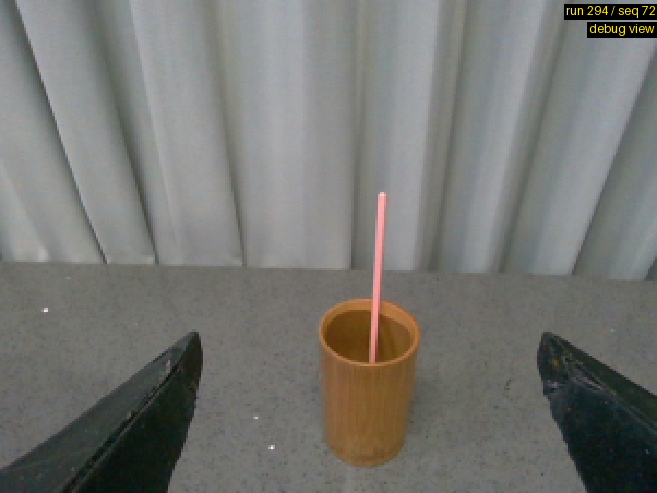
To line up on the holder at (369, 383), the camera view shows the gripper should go down.
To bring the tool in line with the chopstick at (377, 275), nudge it right.
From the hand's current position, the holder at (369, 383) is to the right.
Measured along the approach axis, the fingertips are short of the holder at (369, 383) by 14.3cm.
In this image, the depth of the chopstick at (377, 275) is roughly 35.9cm.
